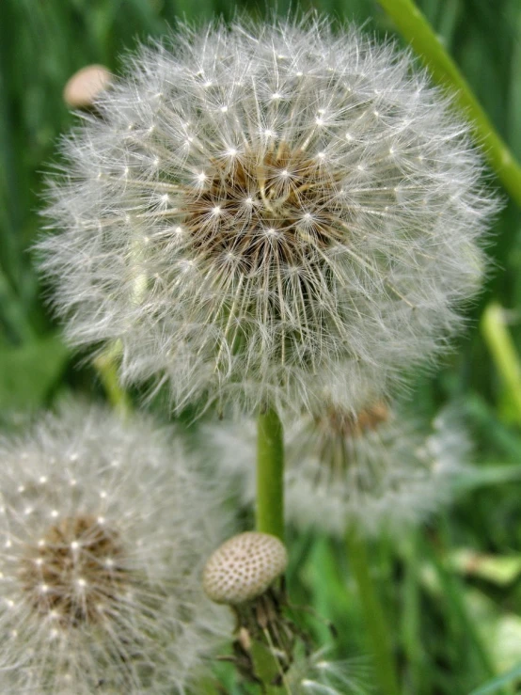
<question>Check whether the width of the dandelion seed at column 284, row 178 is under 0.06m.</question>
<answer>Yes.</answer>
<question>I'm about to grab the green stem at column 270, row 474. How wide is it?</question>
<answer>Approximately 0.003m.</answer>
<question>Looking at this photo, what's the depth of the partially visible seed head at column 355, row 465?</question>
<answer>Approximately 0.200m.</answer>
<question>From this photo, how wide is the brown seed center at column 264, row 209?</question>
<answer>Approximately 0.017m.</answer>
